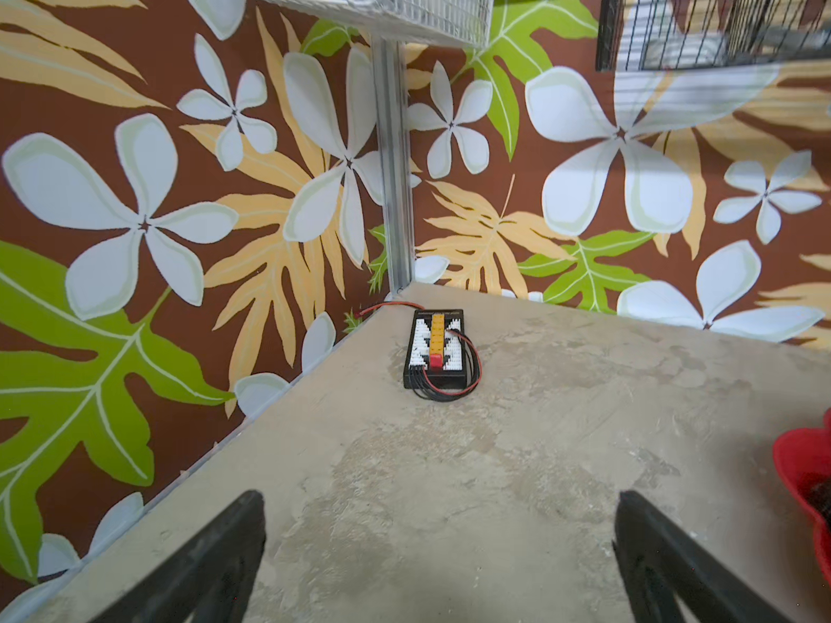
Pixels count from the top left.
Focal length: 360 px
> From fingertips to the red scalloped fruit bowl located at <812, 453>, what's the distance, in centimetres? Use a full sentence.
The red scalloped fruit bowl located at <812, 453> is located 30.0 cm from the end effector's fingertips.
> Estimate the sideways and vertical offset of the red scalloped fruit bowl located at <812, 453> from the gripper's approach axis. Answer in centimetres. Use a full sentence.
To center the red scalloped fruit bowl located at <812, 453> on the tool axis, the gripper moves 25.9 cm to the right and 10.2 cm down.
